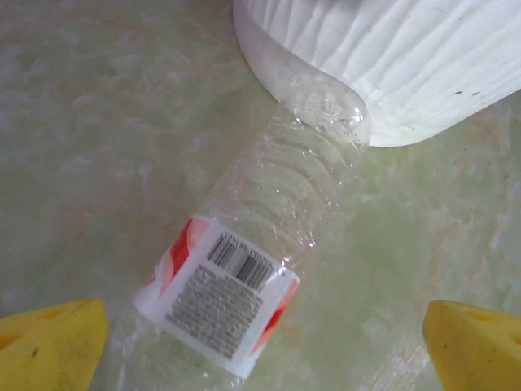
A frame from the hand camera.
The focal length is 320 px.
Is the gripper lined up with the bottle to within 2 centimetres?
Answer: No.
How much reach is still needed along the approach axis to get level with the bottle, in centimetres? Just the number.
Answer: 1.6
